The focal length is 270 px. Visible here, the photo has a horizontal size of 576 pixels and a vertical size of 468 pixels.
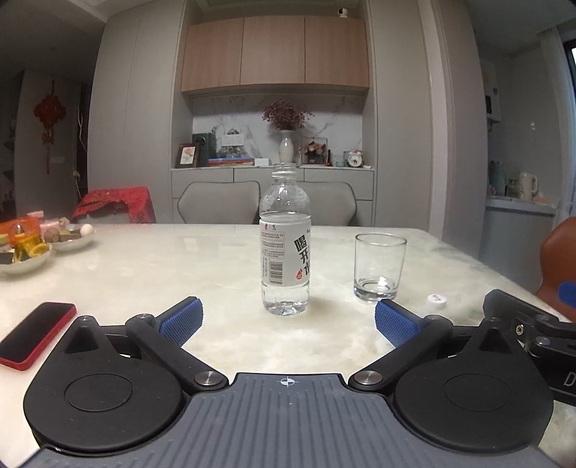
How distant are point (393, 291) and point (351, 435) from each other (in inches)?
12.90

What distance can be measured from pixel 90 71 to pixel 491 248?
4.151m

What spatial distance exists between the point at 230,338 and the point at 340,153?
1.763m

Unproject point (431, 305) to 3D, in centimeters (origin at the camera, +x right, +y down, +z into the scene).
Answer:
(19.7, 9.3, 32.2)

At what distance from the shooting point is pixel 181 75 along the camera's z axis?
147.4 cm

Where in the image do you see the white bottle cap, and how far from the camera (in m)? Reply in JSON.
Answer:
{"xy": [436, 298], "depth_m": 0.327}

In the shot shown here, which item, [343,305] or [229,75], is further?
[229,75]

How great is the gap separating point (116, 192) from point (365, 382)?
150.0 centimetres

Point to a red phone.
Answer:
(36, 334)

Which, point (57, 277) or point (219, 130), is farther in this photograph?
point (219, 130)

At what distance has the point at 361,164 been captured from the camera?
1.614 m

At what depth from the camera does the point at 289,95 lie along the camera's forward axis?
68.37 inches

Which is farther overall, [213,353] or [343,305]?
[343,305]

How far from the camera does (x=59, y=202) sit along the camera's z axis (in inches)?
89.73

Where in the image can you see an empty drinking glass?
[378,266]

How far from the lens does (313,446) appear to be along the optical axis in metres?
0.043

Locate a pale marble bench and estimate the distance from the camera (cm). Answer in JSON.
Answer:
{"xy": [143, 259], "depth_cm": 50.6}

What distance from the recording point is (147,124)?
1.468 meters

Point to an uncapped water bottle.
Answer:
(284, 241)

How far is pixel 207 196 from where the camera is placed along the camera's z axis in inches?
54.08

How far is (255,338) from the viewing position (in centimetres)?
27.3

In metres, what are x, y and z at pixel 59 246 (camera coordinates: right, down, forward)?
(-0.556, 0.023, 0.481)
